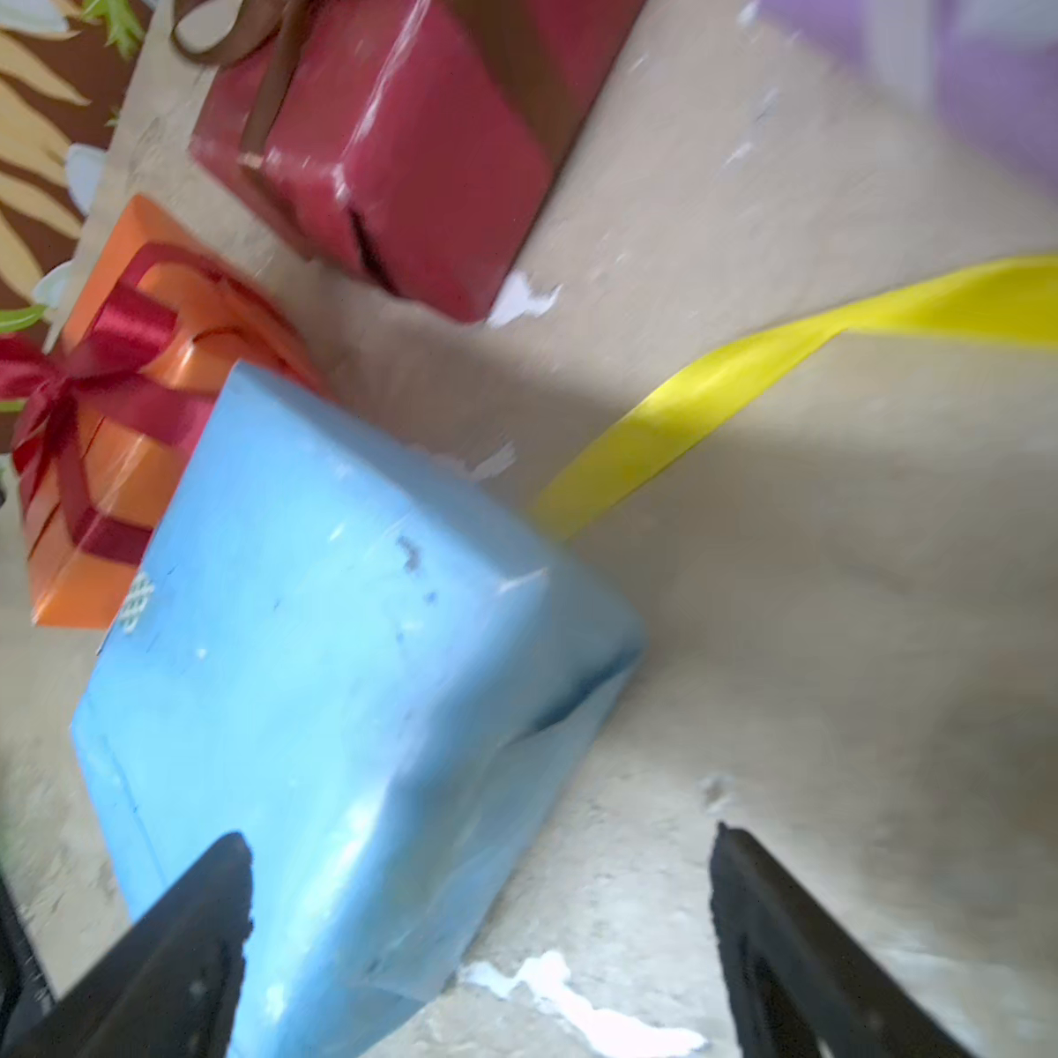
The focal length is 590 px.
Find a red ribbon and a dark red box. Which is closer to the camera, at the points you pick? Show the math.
Red ribbon: at (2, 368), depth ≈ 25.2 cm
Dark red box: at (407, 167), depth ≈ 18.1 cm
Compare the depths: 18.1 < 25.2
Closer to the camera: dark red box
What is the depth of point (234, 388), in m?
0.184
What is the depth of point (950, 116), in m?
0.146
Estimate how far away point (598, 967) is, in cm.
16.1
